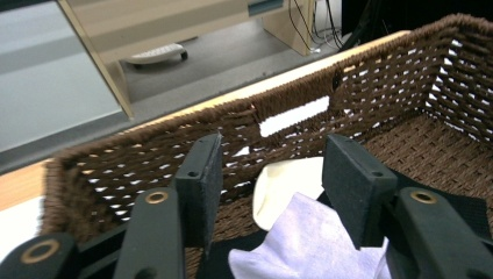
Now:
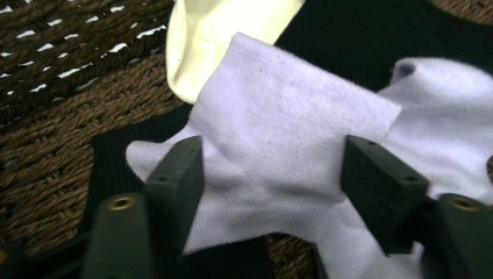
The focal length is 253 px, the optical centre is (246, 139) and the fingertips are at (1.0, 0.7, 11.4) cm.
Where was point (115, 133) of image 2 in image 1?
[215, 244]
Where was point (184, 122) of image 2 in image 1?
[261, 241]
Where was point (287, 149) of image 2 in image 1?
[325, 261]
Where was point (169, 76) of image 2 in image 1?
[254, 212]
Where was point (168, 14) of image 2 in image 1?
[255, 177]
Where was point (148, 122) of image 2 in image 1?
[236, 239]
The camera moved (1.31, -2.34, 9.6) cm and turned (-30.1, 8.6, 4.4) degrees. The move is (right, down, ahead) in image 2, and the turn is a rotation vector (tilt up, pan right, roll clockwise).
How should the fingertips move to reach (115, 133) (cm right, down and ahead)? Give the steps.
In image 1: (215, 244)
Lens distortion: small
With the camera's turn undone = (215, 244) rotated by (30.1, -8.6, -4.4) degrees = (181, 110)
Parallax in x = 181 - 115 = 66 px
Pixels from centre = 181 - 246 = -65 px
Depth = (focal length * move right - pixels from centre * move ahead) / parallax = (253 * 1.31 - (-65) * 9.6) / 66 = (331.43 - (-624)) / 66 = 955.43 / 66 = 14.5 cm
Right of the camera = (x - centre x) * depth / focal length = (115 - 246) * 14.5 / 253 = -7.5 cm
Down from the camera = (y - centre y) * depth / focal length = (133 - 139) * 14.5 / 253 = -0.3 cm
Offset = (right, down, depth) - fingertips = (-7.5, -0.3, 14.5) - (1.0, 0.7, 11.4) = (-8.5, -1.0, 3.1) cm
Between the fingers? no
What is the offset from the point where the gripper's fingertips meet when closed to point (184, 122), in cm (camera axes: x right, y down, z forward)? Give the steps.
In image 1: (261, 241)
Lens distortion: small
With the camera's turn undone = (261, 241) rotated by (30.1, -8.6, -4.4) degrees = (225, 103)
Parallax in x = 225 - 184 = 41 px
Pixels from centre = 225 - 246 = -21 px
Depth = (focal length * move right - pixels from centre * move ahead) / parallax = (253 * 1.31 - (-21) * 9.6) / 41 = (331.43 - (-201.6)) / 41 = 533.03 / 41 = 13.0 cm
Right of the camera = (x - centre x) * depth / focal length = (184 - 246) * 13.0 / 253 = -3.2 cm
Down from the camera = (y - centre y) * depth / focal length = (122 - 139) * 13.0 / 253 = -0.9 cm
Offset = (right, down, depth) - fingertips = (-3.2, -0.9, 13.0) - (1.0, 0.7, 11.4) = (-4.2, -1.6, 1.6) cm
Between the fingers? no
